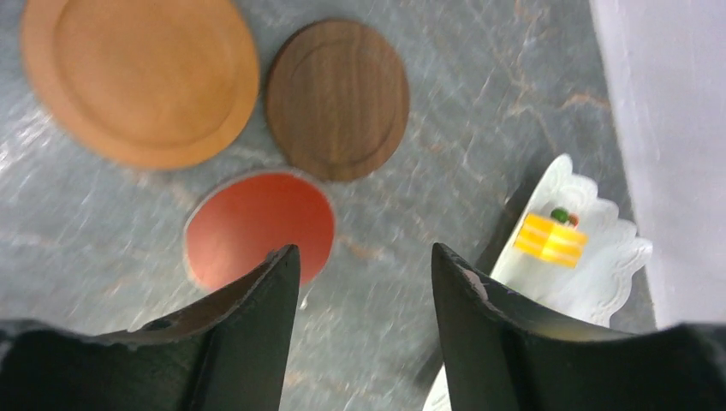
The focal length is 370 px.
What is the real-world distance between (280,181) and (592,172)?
0.31 meters

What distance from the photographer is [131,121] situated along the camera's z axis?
0.16 m

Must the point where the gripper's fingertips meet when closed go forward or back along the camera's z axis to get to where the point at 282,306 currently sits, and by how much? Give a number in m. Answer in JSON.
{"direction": "back", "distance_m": 0.032}

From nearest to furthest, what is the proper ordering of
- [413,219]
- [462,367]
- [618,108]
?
[462,367], [413,219], [618,108]

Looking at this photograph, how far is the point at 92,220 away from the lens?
17.1cm

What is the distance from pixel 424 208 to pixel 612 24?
24.0cm

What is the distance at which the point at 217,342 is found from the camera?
0.07 metres

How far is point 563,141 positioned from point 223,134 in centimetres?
28.7

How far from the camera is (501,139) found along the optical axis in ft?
0.95

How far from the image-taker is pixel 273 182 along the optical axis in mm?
208

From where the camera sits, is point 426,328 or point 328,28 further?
point 426,328

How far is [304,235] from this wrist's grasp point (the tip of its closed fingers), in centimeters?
8.5

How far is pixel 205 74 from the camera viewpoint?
6.82 inches

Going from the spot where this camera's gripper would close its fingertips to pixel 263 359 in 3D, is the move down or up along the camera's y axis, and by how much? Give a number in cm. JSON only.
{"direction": "down", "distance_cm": 2.2}

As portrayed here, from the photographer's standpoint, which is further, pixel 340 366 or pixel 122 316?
pixel 340 366

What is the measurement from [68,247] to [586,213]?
1.294 ft

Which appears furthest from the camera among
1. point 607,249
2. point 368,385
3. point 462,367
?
point 607,249

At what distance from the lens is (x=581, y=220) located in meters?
0.36

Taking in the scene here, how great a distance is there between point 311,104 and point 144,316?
0.14 m

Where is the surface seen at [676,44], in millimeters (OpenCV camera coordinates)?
(257, -135, 306)

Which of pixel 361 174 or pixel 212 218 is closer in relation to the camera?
pixel 212 218

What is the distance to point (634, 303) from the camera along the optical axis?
1.624 feet

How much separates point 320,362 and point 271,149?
0.15 m

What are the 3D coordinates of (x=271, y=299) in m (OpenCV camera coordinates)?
(-0.027, 0.026, 0.104)

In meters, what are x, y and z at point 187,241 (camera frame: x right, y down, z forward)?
(-0.096, 0.018, 0.194)

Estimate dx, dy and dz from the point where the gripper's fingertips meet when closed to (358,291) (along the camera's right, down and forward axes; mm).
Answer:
(-5, 41, 110)

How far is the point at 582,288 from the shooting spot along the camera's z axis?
0.40m
